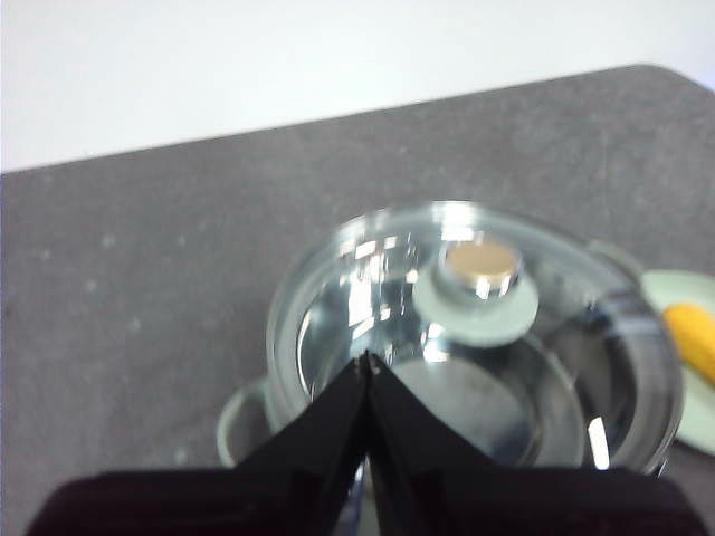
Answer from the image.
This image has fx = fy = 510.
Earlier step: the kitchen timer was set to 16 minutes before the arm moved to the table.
How far back from the lens is point (428, 348), in millimeters? Answer in a sentence. -> From where the picture was taken, point (428, 348) is about 452 millimetres away.
What distance is point (419, 367) from the camera at, in millimeters? Answer in a sentence. -> The z-distance from the camera to point (419, 367) is 448 millimetres.
Point (530, 353) farther than the lid near (468, 325) by, in millimeters? Answer in a sentence. -> From the viewpoint, point (530, 353) is farther than the lid near (468, 325) by approximately 137 millimetres.
point (459, 381) further than 700 millimetres from cam -> No.
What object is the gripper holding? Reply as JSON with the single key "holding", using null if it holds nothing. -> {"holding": null}
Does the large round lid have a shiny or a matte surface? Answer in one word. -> Shiny
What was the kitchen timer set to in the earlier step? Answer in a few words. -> 16 minutes
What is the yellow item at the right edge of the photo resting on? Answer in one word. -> Plate
